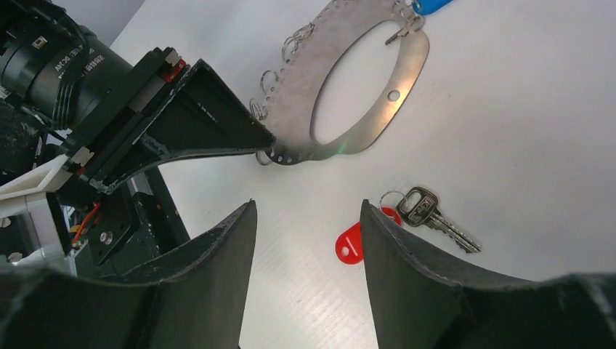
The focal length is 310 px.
Q1. Turning the camera which way, right or left, would succeed in moving the silver key located at x=424, y=214 toward the centre of the frame?
Options: left | right
A1. right

Q2. From the point of view of a person staring straight into this camera, is the silver key located at x=424, y=214 toward their right or left?
Options: left | right
A2. left

